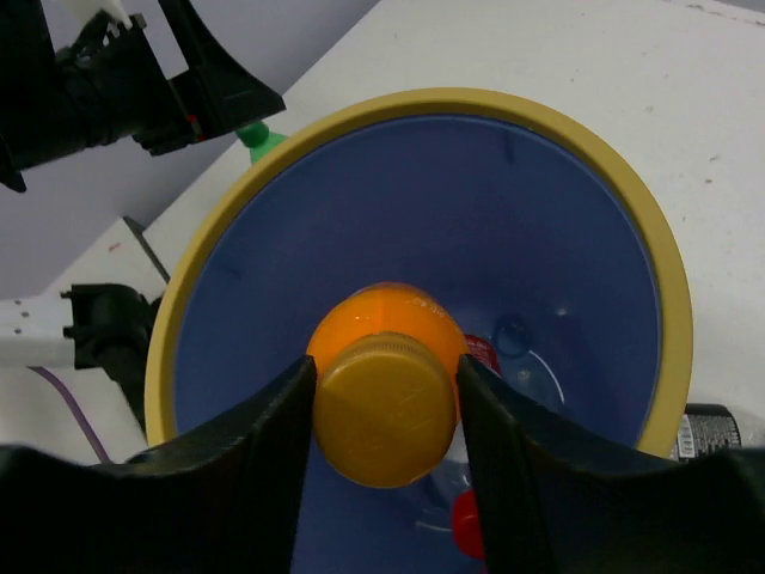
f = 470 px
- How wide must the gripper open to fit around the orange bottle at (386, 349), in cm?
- My estimate is 3.8 cm.
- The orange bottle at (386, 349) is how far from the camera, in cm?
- About 12.5 cm.
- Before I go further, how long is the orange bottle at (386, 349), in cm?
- Probably 6.8 cm.
